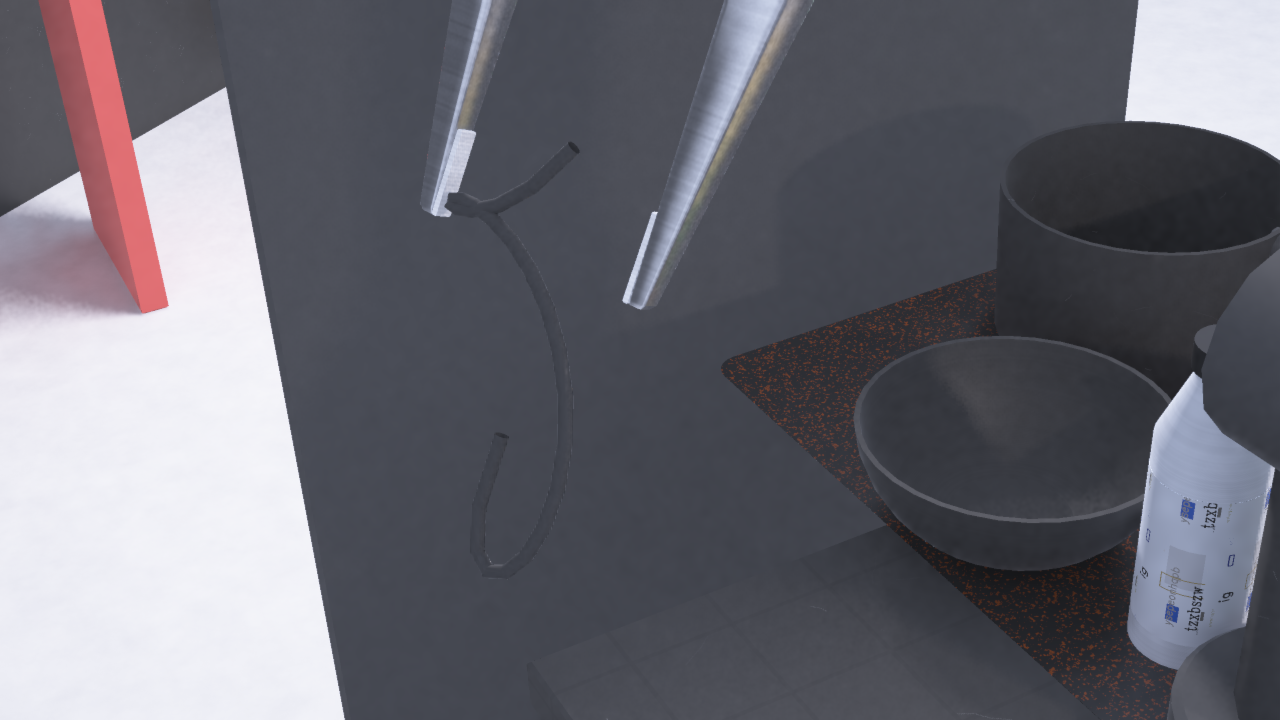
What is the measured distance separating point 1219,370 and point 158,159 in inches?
121.65

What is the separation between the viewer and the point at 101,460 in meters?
2.62

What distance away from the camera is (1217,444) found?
0.75 meters

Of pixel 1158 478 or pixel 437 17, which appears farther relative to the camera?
pixel 437 17

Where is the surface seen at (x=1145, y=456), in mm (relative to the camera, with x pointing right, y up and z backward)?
(258, -49, -895)

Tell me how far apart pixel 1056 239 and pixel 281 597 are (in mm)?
1582

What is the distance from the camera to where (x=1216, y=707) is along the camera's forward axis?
0.74m

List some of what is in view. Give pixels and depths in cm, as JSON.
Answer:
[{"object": "bowl", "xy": [1011, 448], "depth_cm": 94.4}]

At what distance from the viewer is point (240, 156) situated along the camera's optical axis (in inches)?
41.09

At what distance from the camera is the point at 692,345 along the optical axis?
1.26 metres

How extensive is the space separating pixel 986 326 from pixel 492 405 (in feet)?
1.12

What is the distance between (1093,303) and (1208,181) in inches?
6.45

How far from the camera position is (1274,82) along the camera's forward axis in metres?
3.55

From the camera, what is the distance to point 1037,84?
4.264 feet

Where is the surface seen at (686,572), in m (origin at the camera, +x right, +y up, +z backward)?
(0.036, -0.165, -1.365)

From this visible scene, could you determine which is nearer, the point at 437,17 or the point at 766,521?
the point at 437,17

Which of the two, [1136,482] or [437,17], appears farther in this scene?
[437,17]

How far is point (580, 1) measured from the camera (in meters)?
1.08
